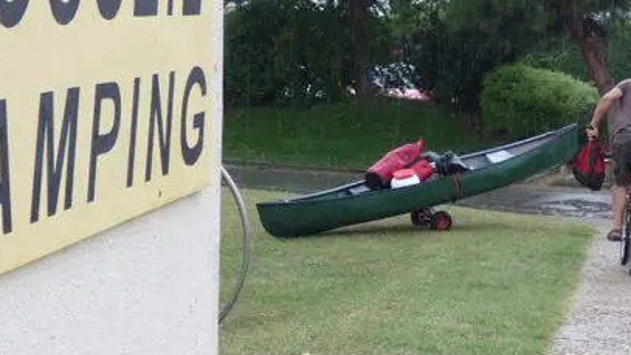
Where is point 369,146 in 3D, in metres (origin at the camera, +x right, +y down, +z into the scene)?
(1.05, -0.60, 27.44)

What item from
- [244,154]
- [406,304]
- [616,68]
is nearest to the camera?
[406,304]

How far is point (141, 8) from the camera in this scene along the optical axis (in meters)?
4.00

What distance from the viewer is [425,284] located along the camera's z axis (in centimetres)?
1100

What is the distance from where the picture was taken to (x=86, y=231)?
146 inches

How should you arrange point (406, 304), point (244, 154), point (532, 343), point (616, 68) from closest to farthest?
point (532, 343)
point (406, 304)
point (244, 154)
point (616, 68)

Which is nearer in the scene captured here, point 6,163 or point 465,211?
point 6,163

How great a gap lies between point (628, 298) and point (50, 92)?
7.71 metres

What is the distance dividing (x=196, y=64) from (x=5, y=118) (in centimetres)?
129

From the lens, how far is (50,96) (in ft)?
11.2

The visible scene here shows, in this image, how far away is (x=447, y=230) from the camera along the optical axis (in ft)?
52.2

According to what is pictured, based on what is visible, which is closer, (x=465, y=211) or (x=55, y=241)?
(x=55, y=241)

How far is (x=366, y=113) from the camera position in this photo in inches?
1146

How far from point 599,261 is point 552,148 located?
3554mm

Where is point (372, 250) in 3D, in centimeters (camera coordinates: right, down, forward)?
(56, 72, 1400)

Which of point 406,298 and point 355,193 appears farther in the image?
point 355,193

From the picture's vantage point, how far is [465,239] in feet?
48.7

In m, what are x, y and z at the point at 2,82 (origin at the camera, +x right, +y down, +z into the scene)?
(-0.70, -0.21, 3.19)

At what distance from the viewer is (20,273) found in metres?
3.41

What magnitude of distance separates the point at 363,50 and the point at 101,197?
25026mm

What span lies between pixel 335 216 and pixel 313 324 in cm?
643

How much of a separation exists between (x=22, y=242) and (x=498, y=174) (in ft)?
41.2

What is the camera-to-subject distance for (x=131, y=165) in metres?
3.98
